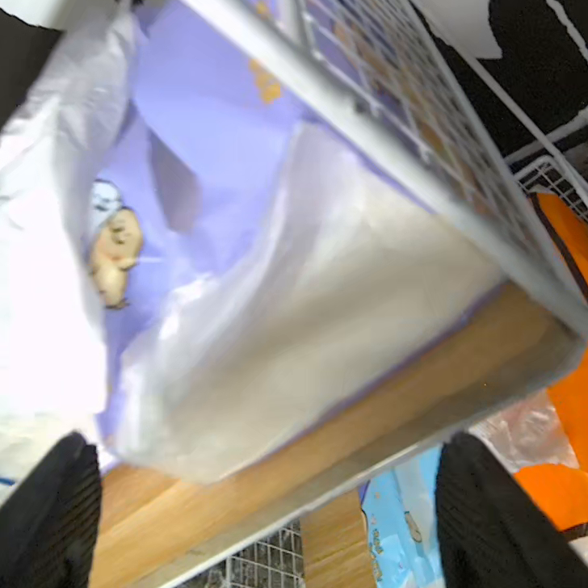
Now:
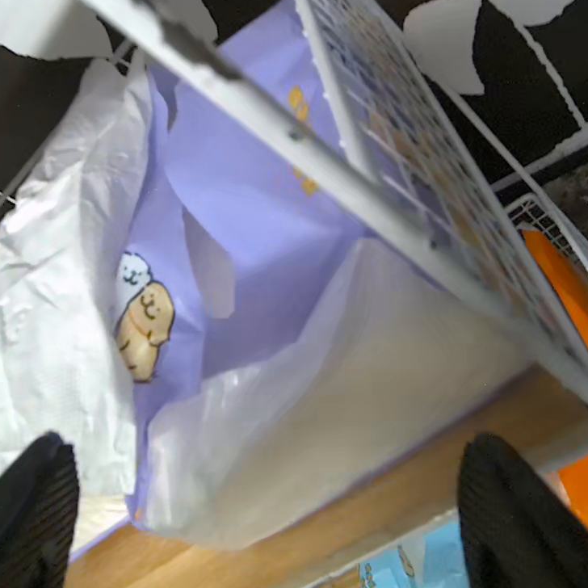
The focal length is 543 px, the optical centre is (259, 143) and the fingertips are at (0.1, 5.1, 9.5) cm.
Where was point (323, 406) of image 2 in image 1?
[283, 322]
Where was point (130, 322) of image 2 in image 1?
[100, 248]
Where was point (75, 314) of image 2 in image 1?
[46, 239]
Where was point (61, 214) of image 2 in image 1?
[37, 146]
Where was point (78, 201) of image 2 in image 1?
[53, 133]
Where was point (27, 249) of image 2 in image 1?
[5, 183]
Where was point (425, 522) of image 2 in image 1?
[396, 451]
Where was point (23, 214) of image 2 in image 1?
[4, 151]
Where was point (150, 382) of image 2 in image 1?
[121, 308]
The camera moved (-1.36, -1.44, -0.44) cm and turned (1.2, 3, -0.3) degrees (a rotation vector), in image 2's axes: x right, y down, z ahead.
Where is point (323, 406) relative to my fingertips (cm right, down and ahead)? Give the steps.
Same point in image 1: (283, 322)
Lens distortion: small, but non-square pixels can throw off triangulation
Depth by eye ≈ 10.4 cm
Right of the camera ≈ 1.2 cm
Down from the camera ≈ 4.7 cm
From the fingertips = (right, down, depth) - fingertips = (1.2, 4.7, 10.4) - (0.1, 5.1, 9.5) = (1.1, -0.4, 0.9) cm
If I closed now, would that point be between the fingertips? maybe
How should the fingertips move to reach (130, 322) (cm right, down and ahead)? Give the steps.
Same point in image 1: (100, 248)
Lens distortion: small
Corrected for the turn = (100, 248) rotated by (-1.2, -3, 0.3) degrees = (67, 261)
Parallax in x = 67 - 130 = -63 px
Pixels from centre = 67 - 259 = -192 px
Depth = (focal length × move right - pixels from centre × move ahead) / parallax = (543 × (-1.36) - (-192) × (-0.44)) / (-63) = (-738.48 - 84.48) / (-63) = -822.96 / (-63) = 13.1 cm
Right of the camera ≈ -3.1 cm
Down from the camera ≈ 4.0 cm
From the fingertips = (right, down, depth) - fingertips = (-3.1, 4.0, 13.1) - (0.1, 5.1, 9.5) = (-3.2, -1.1, 3.6) cm
If I closed now, would that point be between the fingertips? no
